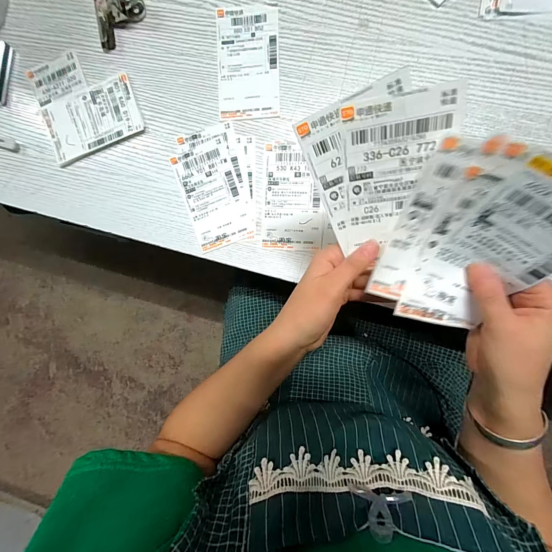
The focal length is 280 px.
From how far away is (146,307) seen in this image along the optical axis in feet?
3.671

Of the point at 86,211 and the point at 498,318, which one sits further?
the point at 86,211

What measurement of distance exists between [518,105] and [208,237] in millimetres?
381

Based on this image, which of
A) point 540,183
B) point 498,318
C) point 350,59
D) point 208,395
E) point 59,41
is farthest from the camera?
point 59,41

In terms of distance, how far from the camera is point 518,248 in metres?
0.208

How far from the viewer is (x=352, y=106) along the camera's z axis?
0.623 ft

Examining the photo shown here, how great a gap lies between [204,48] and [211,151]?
0.123m

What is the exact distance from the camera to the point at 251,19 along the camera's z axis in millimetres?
341

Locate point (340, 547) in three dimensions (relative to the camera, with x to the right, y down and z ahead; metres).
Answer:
(0.044, 0.183, 0.193)

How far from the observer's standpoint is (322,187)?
0.220 meters

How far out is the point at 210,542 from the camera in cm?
17.8

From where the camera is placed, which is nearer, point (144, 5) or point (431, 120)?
point (431, 120)

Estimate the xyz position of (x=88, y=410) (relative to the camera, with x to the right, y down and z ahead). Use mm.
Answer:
(-760, 543, 1154)

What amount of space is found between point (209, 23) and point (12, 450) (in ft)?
5.907

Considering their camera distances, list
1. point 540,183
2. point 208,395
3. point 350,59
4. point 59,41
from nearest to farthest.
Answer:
point 540,183
point 208,395
point 350,59
point 59,41

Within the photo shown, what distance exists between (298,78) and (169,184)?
8.04 inches

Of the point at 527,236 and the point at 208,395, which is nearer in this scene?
the point at 527,236

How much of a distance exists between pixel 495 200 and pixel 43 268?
1.456m

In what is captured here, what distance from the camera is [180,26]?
35.4cm

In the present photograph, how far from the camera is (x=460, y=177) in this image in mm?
195

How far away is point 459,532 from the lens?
19.2cm

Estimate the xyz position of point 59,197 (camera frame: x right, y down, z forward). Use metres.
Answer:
(-0.300, -0.109, 0.396)

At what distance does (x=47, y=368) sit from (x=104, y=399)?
268 millimetres
